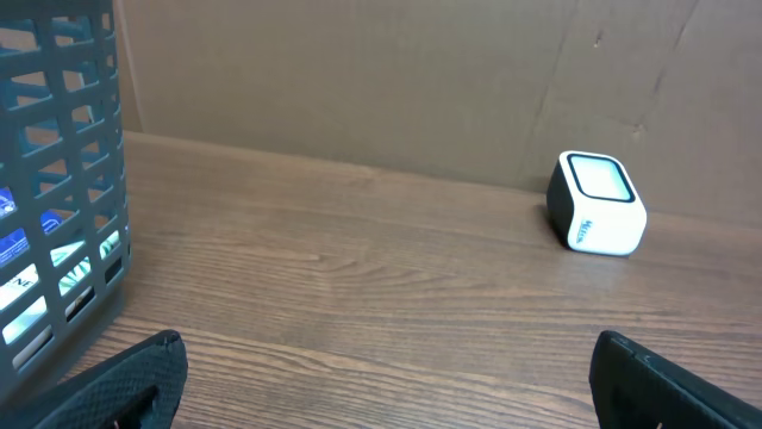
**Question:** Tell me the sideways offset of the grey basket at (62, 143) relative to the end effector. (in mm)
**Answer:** Left: 169mm

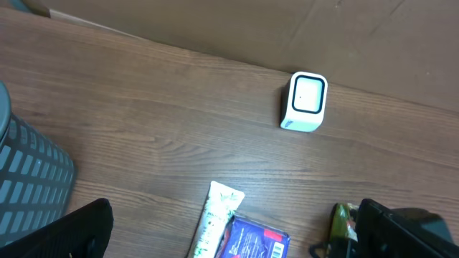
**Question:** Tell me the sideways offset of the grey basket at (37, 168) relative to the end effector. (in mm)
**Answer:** Left: 279mm

